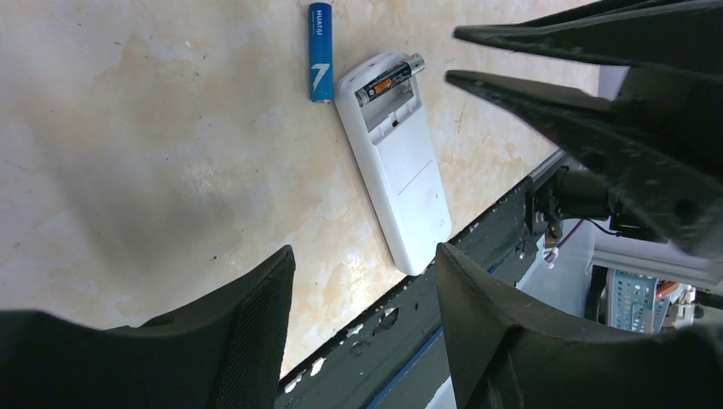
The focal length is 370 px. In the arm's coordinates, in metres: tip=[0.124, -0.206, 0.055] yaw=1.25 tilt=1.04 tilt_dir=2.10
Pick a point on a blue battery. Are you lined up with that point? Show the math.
Blue battery: at (320, 17)
Going straight down, the gripper lands at: (295, 233)
Gap right in the picture ≈ 0.008 m
Gap up in the picture ≈ 0.099 m
Picture right, in the arm's axes = (cos(yaw), sin(yaw)) = (cos(1.25), sin(1.25)) = (0.315, 0.949)
Picture up, in the arm's axes = (-sin(yaw), cos(yaw)) = (-0.949, 0.315)
Move = gap right × picture right + gap up × picture up = 0.008 × (0.315, 0.949) + 0.099 × (-0.949, 0.315) = (-0.091, 0.039) m
Goal = tip + move = (0.124, -0.206) + (-0.091, 0.039) = (0.033, -0.167) m
Length of the move = √((-0.091)² + 0.039²) = 0.099 m
Lined up (within 0.02 m)? 0.099 ≥ 0.02, so no
